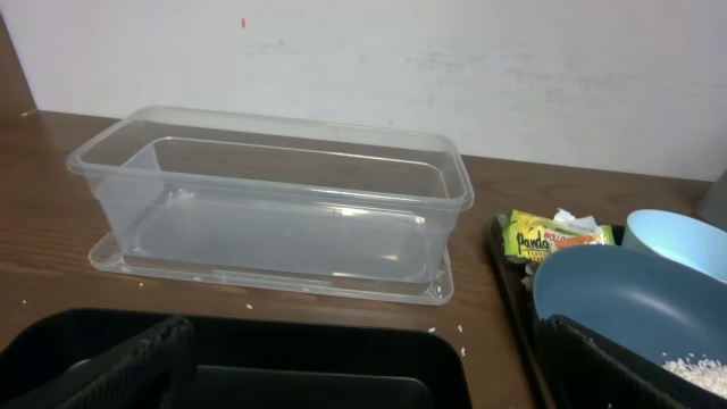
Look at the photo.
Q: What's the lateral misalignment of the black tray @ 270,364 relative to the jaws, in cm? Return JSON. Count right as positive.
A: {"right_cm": -6.5}
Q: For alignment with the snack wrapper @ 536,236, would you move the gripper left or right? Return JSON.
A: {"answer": "right"}
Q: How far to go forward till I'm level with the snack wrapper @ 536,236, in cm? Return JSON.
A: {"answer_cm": 23.0}
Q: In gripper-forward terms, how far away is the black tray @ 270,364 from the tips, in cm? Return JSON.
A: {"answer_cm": 11.0}
